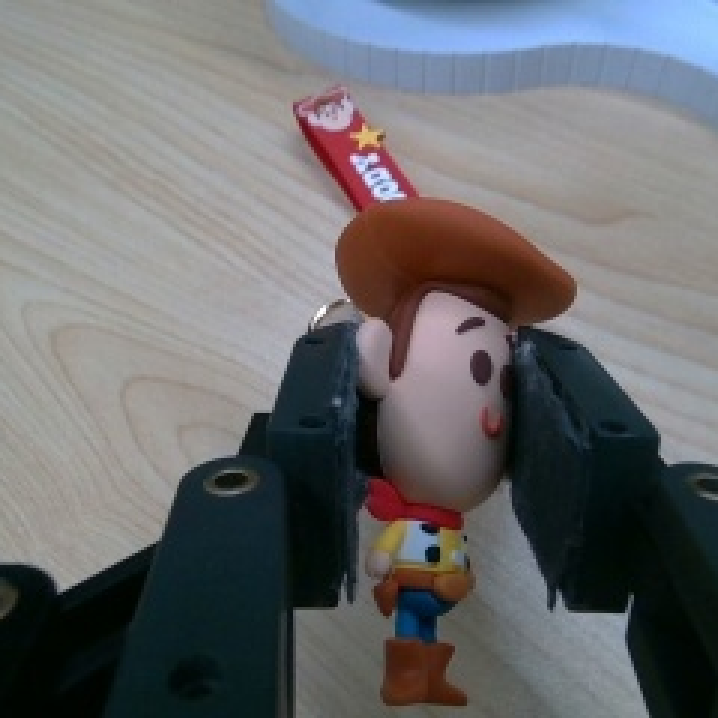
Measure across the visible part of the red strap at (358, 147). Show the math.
Physical size ≈ 2.0 cm
Edge pixels: (326, 170), (380, 132)
Size in the image = sqrt((380 - 326)^2 + (170 - 132)^2) = 66 px
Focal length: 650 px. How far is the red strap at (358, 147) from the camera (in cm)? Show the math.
Distance from the camera = focal length * physical size / size in the image = 650 * 2.0 / 66 = 19.7 cm
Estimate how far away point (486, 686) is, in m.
0.118
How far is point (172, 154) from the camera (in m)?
0.216
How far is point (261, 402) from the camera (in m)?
0.157
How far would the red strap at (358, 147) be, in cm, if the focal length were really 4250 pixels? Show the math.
Distance from the camera = focal length * physical size / size in the image = 4250 * 2.0 / 66 = 128.8 cm
